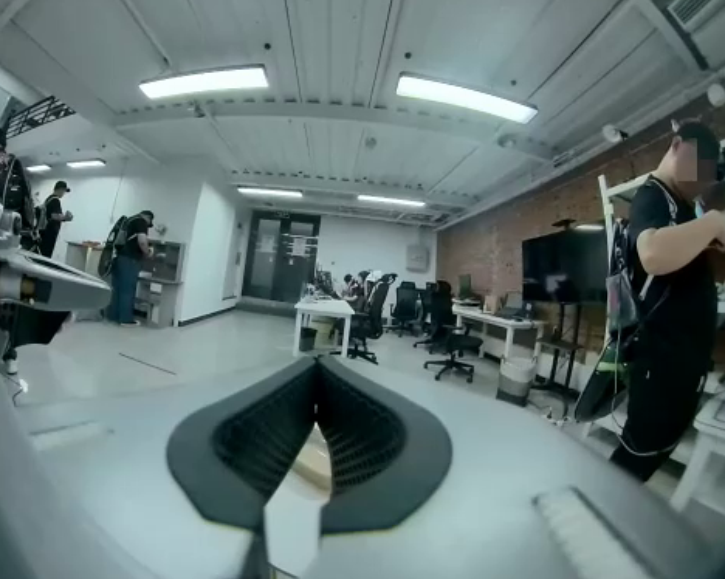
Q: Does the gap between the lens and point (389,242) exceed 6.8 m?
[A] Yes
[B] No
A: [B] No
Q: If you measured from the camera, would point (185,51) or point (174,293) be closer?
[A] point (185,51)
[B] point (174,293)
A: [A] point (185,51)
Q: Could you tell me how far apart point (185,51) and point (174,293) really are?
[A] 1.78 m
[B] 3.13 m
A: [B] 3.13 m
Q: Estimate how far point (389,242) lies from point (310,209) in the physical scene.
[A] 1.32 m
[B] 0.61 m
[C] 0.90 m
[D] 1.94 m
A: [D] 1.94 m
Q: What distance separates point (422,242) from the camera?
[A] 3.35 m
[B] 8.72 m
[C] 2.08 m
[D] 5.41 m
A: [D] 5.41 m
